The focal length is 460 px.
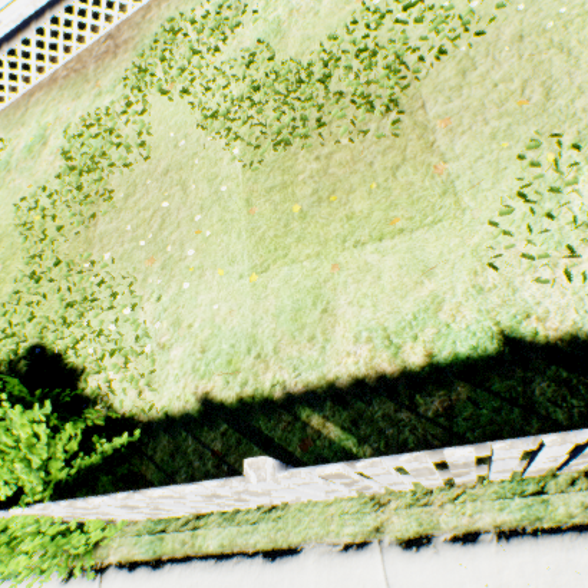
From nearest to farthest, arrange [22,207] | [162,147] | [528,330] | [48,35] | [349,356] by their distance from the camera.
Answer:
[528,330], [349,356], [162,147], [22,207], [48,35]

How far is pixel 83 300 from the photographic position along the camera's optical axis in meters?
5.01

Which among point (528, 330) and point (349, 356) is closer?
point (528, 330)

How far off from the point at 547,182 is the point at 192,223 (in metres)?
3.38

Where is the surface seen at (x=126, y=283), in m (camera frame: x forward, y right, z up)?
(4.97, -1.88, 0.12)

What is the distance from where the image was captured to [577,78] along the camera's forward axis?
13.9 feet

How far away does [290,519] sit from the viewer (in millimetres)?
3278

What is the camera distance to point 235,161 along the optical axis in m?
5.24

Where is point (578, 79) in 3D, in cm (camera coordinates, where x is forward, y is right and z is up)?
(422, 247, 188)

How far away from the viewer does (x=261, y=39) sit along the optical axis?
6109 millimetres

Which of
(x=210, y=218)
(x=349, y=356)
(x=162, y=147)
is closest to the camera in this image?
(x=349, y=356)

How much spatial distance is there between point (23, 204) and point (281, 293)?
14.9ft

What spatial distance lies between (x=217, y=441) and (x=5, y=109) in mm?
7632

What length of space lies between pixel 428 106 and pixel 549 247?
1904mm

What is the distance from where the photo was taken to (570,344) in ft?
10.9

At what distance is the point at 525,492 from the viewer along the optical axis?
2.94m

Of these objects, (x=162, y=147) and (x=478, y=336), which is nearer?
(x=478, y=336)

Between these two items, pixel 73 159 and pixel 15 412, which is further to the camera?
pixel 73 159

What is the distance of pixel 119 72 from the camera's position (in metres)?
7.03

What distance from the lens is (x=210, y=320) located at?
438 centimetres

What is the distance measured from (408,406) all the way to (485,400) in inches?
20.5

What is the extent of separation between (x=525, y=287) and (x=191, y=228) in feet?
10.7

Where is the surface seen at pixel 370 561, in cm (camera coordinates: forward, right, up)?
(302, 48, -173)
